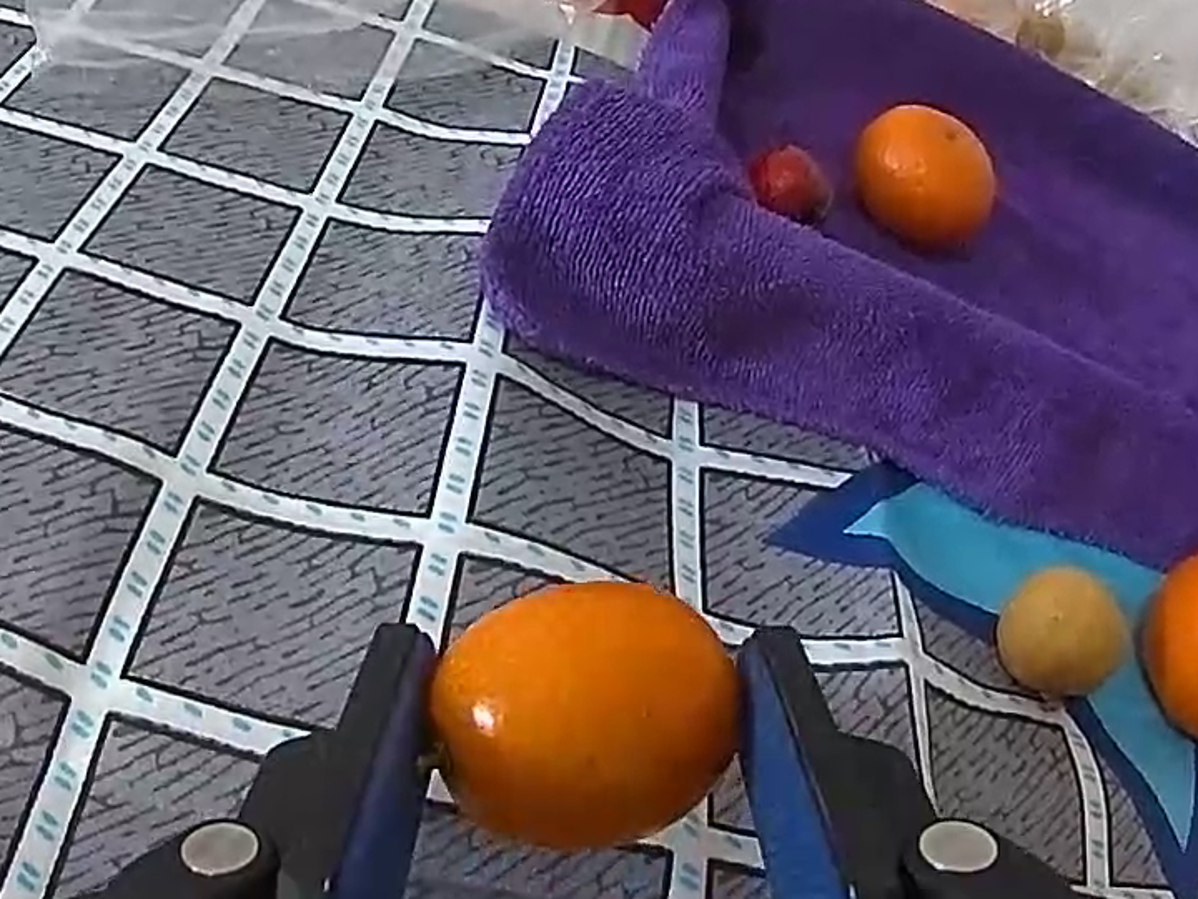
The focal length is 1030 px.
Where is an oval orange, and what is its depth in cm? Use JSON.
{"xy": [586, 706], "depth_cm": 10.3}
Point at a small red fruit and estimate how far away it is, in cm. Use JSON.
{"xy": [789, 180], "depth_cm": 23.5}
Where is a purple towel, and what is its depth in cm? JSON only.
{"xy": [1012, 368], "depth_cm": 19.0}
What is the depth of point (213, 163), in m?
0.21
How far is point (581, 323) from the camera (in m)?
0.19
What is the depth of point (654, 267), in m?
0.18
